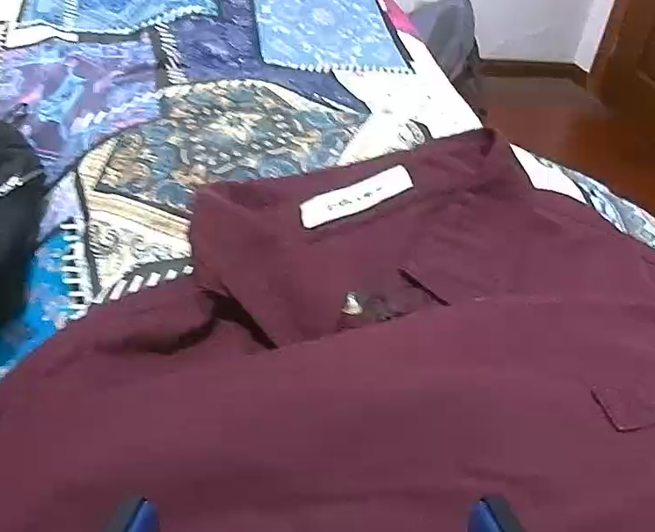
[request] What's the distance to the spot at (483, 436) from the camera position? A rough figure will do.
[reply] approx. 19 cm
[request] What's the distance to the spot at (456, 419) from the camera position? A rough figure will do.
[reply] approx. 20 cm
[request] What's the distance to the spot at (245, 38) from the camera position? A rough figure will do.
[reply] approx. 61 cm
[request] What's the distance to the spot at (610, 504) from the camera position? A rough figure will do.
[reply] approx. 16 cm
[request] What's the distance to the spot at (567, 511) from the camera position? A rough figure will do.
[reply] approx. 16 cm
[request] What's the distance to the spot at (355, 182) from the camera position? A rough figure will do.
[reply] approx. 31 cm
